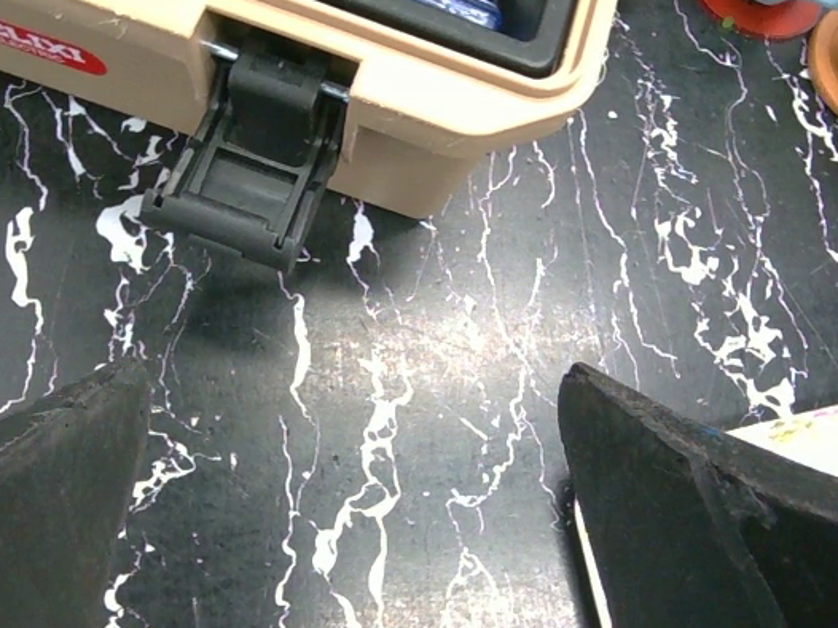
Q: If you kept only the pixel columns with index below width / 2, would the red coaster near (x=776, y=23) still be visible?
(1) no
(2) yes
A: (1) no
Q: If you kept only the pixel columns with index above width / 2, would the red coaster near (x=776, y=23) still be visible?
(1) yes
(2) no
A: (1) yes
